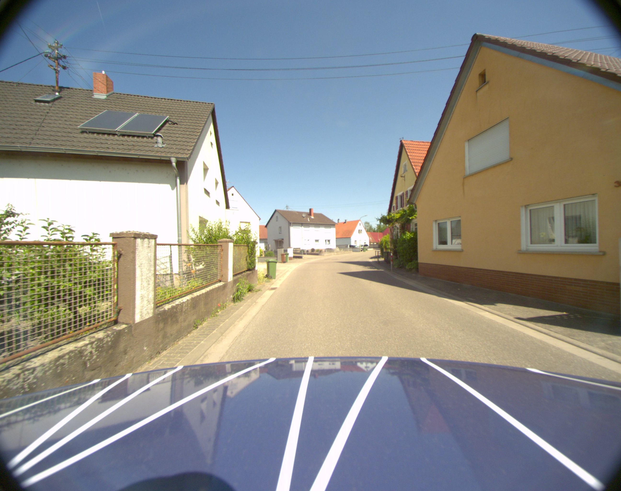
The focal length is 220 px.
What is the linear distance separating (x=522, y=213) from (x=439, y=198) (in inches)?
128

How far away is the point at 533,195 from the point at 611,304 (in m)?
2.83

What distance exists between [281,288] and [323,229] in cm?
3816

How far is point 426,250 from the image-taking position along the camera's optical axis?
9806mm

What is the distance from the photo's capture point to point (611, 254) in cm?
440

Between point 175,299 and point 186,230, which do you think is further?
point 186,230

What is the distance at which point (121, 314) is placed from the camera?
248 cm

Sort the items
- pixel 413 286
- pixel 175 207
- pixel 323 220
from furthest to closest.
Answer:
pixel 323 220 → pixel 413 286 → pixel 175 207

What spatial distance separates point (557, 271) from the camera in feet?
17.2

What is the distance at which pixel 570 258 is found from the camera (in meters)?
5.09

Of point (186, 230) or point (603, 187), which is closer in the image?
point (603, 187)

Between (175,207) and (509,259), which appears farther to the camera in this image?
(175,207)

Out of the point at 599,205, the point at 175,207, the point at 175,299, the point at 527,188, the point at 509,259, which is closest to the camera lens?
the point at 175,299

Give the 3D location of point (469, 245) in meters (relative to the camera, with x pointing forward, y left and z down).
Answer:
(7.62, -5.52, -0.08)

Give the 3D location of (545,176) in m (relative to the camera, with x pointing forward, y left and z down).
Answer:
(5.41, -5.80, -1.78)

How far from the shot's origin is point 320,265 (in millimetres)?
18752

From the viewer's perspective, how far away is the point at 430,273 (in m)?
9.60

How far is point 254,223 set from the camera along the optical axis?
3190cm

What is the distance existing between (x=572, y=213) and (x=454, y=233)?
3587 millimetres

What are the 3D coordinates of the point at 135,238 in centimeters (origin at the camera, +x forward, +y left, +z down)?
(738, 595, -32)

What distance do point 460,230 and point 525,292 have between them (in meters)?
3.18

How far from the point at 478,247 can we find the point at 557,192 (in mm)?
2474

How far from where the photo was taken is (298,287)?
29.6 feet
